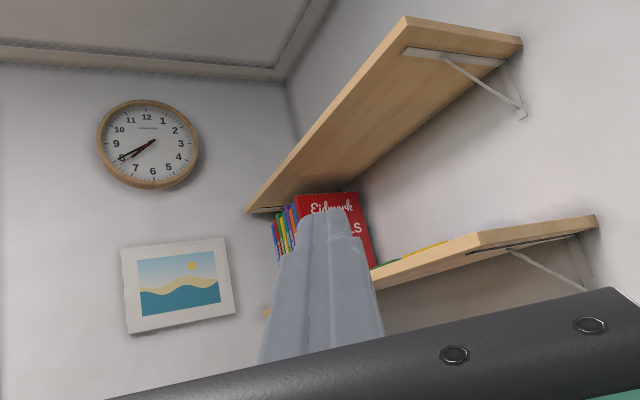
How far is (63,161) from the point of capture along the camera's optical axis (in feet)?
3.950

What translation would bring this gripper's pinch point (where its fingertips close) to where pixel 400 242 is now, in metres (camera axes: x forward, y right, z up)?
(0.900, 0.209, -0.096)

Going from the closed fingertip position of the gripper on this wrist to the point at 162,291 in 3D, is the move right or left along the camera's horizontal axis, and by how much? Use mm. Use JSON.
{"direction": "left", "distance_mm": 456}

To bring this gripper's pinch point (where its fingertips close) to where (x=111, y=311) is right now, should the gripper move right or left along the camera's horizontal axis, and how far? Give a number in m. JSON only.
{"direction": "left", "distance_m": 0.575}

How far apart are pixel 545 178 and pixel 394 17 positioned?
57.5cm

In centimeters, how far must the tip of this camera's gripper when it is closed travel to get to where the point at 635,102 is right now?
63.0

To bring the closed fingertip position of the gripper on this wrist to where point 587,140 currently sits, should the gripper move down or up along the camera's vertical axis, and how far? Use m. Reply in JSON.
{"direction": "up", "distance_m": 0.111}

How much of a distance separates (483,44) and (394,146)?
15.77 inches

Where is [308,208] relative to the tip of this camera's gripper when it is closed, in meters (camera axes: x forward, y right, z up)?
(0.942, -0.035, -0.007)

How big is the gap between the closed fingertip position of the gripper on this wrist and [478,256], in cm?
60.0

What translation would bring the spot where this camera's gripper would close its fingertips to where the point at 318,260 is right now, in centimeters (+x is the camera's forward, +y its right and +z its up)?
(-4.9, -0.4, -0.4)

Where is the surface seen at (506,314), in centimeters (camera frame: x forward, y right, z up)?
(7.0, 3.2, -1.9)

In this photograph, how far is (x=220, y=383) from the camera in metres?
0.073

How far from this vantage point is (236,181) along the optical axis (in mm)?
1417

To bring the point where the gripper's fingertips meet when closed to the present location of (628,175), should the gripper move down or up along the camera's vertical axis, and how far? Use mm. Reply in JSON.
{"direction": "up", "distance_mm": 53}

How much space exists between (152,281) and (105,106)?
1.925 ft

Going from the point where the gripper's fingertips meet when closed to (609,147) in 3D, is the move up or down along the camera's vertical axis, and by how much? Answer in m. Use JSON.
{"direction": "up", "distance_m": 0.097}

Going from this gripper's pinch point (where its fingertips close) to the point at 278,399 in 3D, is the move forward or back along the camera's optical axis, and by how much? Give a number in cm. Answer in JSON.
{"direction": "back", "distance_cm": 12.0}

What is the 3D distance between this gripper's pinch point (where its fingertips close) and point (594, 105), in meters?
0.646

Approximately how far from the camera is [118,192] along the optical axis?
1.240 m
